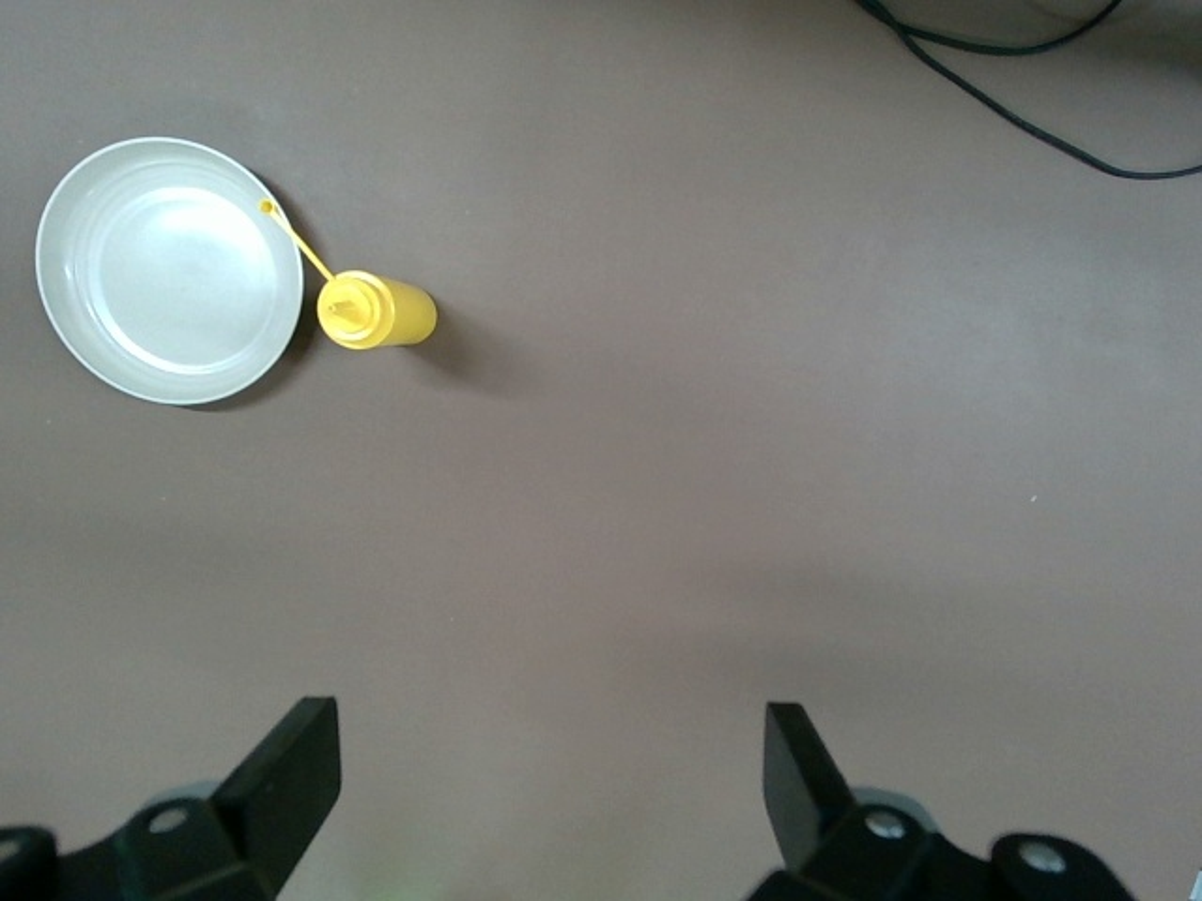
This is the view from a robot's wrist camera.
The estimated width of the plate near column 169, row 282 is 199 mm.
